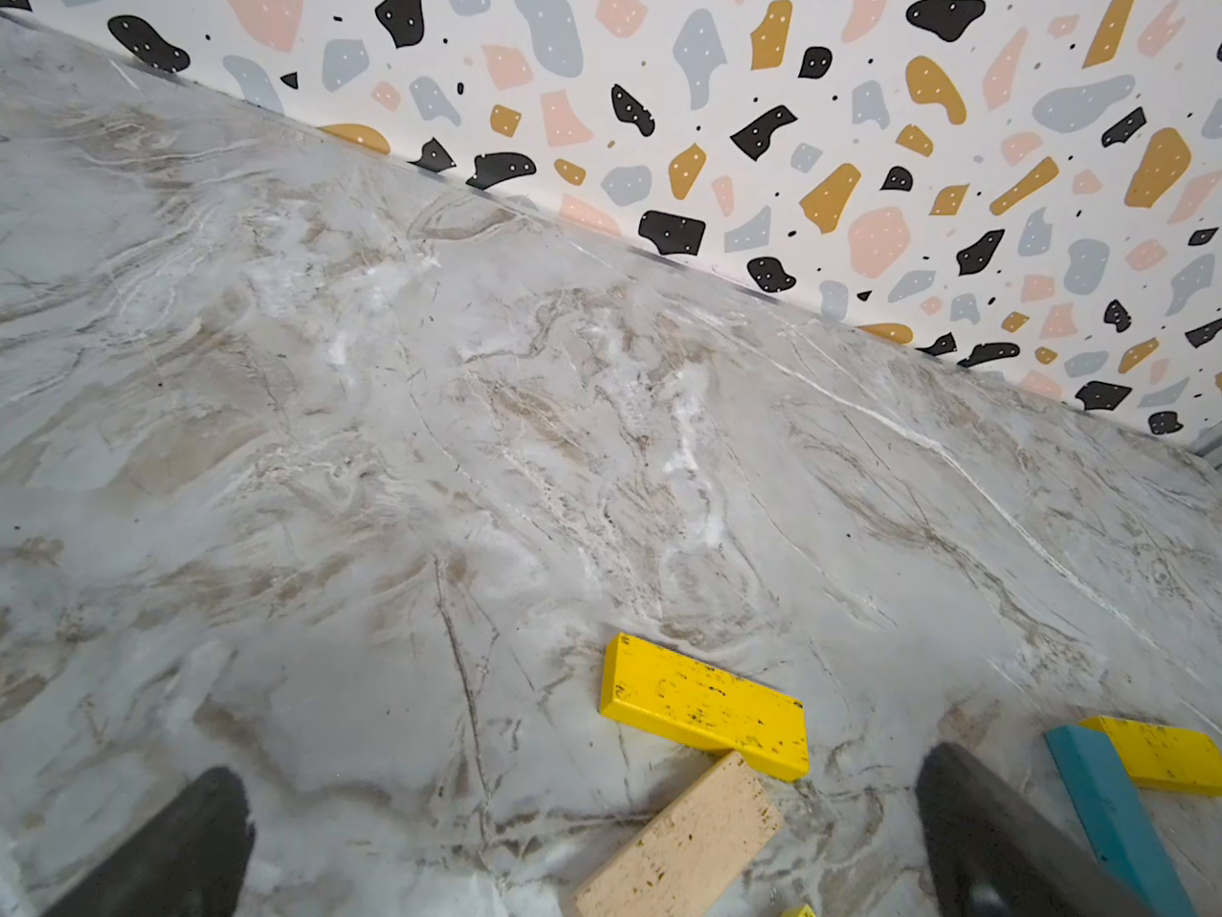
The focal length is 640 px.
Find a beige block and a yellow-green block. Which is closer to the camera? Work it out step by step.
Beige block: at (656, 887), depth ≈ 21.8 cm
Yellow-green block: at (669, 696), depth ≈ 26.3 cm
Comparison: 21.8 < 26.3
Answer: beige block
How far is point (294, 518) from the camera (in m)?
0.265
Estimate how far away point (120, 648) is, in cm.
21.5
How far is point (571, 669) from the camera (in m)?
0.270
